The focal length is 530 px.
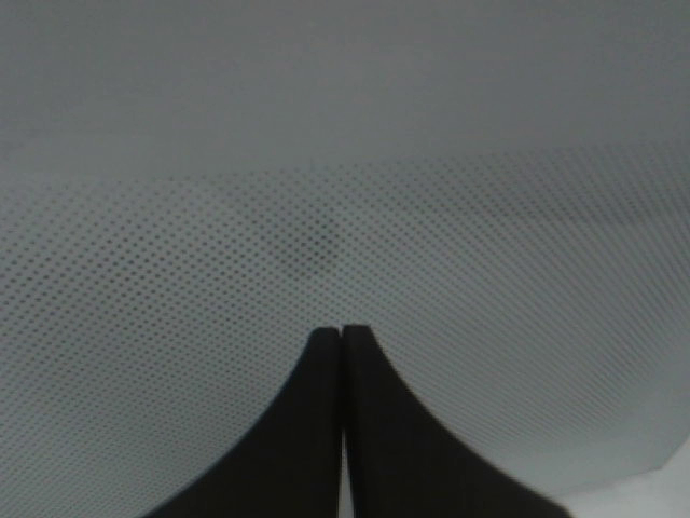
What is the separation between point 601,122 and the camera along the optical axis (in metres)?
0.276

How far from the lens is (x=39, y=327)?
0.254 m

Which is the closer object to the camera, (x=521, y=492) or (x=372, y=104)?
(x=521, y=492)

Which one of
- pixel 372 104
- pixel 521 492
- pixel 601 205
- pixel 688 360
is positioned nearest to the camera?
pixel 521 492

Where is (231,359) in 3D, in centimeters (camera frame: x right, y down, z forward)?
(-6.1, 6.8, 29.0)

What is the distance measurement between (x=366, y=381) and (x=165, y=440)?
0.257m

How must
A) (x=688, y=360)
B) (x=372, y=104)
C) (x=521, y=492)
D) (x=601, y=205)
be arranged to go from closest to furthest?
(x=521, y=492) < (x=372, y=104) < (x=601, y=205) < (x=688, y=360)

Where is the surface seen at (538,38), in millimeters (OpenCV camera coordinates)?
(89, -90, 245)

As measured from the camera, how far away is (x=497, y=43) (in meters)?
0.241

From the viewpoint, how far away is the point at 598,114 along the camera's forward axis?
274mm

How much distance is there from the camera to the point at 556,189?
291mm

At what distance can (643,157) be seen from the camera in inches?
11.59

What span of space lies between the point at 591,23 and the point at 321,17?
0.127 meters

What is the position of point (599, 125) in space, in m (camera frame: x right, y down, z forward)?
(0.133, -0.057, 0.277)

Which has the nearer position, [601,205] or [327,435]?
[327,435]

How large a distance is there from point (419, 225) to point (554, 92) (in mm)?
92

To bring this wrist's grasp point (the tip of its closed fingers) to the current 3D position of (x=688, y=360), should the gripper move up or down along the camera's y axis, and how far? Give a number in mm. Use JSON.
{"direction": "down", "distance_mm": 62}

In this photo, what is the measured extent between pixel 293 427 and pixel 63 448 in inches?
10.73

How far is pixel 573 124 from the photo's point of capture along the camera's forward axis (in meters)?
0.273

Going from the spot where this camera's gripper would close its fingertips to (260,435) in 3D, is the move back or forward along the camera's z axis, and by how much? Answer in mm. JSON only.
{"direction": "back", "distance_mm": 42}

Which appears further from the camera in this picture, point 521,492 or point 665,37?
point 665,37

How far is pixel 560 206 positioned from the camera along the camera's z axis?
29.8 cm

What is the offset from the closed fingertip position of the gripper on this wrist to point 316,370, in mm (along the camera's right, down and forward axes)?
(-5, -7, -24)

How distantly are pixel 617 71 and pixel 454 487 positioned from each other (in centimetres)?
25.9

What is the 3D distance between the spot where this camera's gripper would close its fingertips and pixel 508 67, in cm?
18.5

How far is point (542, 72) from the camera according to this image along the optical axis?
25.4 centimetres

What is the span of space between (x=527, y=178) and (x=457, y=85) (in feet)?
0.228
